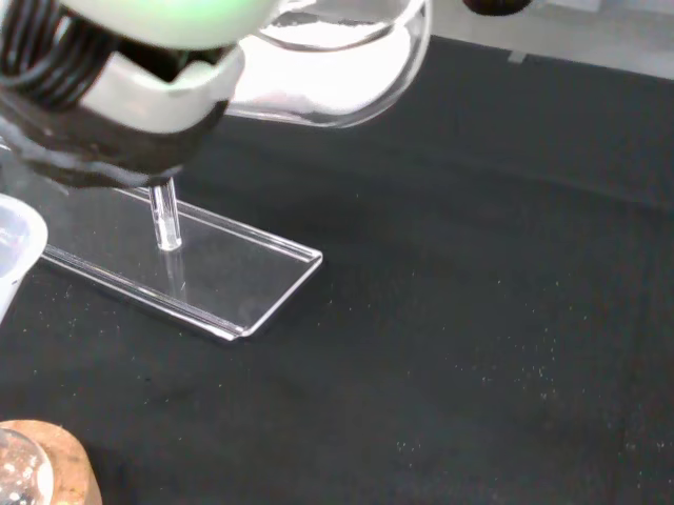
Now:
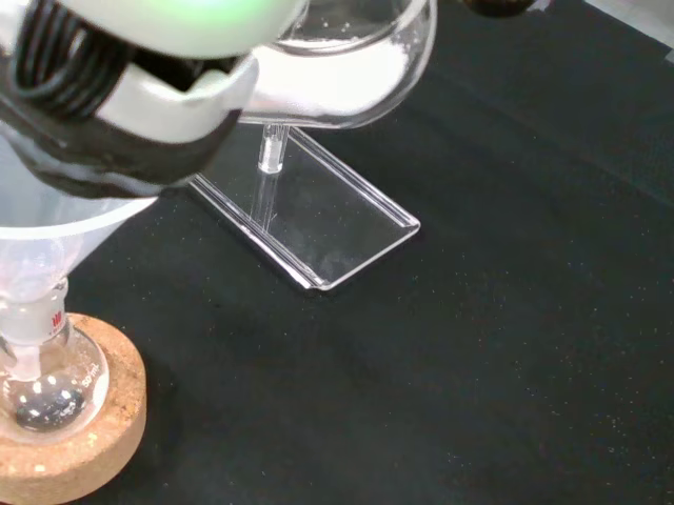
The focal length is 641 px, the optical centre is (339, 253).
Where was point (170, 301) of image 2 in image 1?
[100, 389]
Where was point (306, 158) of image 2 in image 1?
[203, 227]
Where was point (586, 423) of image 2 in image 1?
[514, 380]
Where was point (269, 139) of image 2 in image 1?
[161, 220]
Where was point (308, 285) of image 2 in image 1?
[230, 337]
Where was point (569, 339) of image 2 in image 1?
[480, 313]
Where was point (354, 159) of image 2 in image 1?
[248, 216]
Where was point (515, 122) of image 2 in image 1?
[387, 147]
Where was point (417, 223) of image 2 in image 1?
[319, 254]
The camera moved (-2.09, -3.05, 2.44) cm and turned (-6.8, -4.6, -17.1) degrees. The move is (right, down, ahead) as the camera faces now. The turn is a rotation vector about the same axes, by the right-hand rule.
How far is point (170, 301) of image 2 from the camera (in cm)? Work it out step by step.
In image 1: (100, 389)
Lens distortion: small
Corrected for the turn = (100, 389) rotated by (6.8, 4.6, 17.1) degrees = (142, 244)
Parallax in y = 244 - 301 = -57 px
Pixels from centre = 244 - 253 = -9 px
Depth = (focal length × move down - pixels from centre × move ahead) / parallax = (641 × (-3.05) - (-9) × 2.44) / (-57) = (-1955.05 - (-21.96)) / (-57) = -1933.09 / (-57) = 33.9 cm
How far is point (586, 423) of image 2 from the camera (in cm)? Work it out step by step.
In image 1: (514, 380)
Lens distortion: small
Corrected for the turn = (514, 380) rotated by (6.8, 4.6, 17.1) degrees = (531, 359)
Parallax in y = 359 - 423 = -64 px
Pixels from centre = 359 - 253 = 106 px
Depth = (focal length × move down - pixels from centre × move ahead) / parallax = (641 × (-3.05) - 106 × 2.44) / (-64) = (-1955.05 - 258.64) / (-64) = -2213.69 / (-64) = 34.6 cm
